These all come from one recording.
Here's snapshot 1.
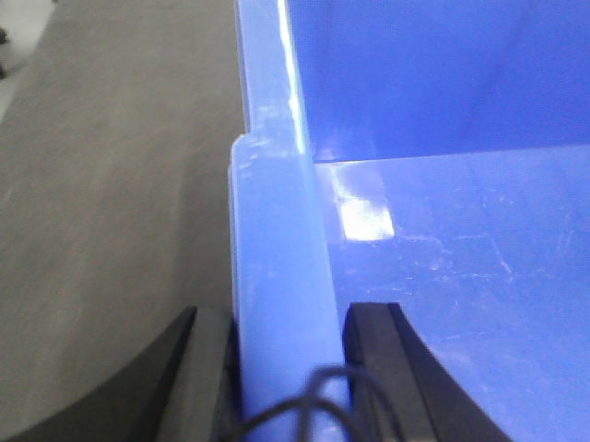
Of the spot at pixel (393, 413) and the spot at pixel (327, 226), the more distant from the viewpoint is the spot at pixel (327, 226).
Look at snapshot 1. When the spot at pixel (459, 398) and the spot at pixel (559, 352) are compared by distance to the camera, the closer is the spot at pixel (459, 398).
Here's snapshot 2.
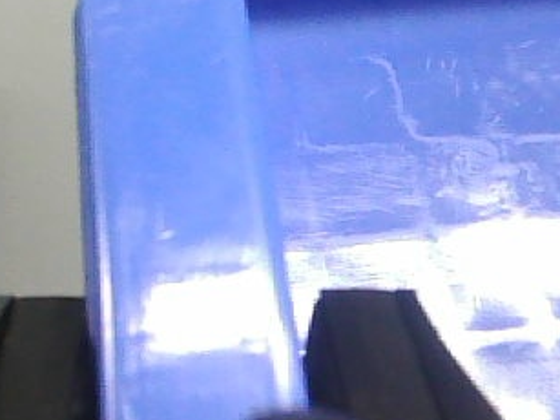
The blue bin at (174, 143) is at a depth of 11 centimetres.
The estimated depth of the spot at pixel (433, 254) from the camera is 30 centimetres.
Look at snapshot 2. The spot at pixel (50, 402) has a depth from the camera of 9 centimetres.
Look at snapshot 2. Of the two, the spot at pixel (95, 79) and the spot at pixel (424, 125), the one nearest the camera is the spot at pixel (95, 79).
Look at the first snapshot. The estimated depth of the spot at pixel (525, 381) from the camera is 26 centimetres.
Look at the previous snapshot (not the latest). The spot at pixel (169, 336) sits 10 centimetres from the camera.
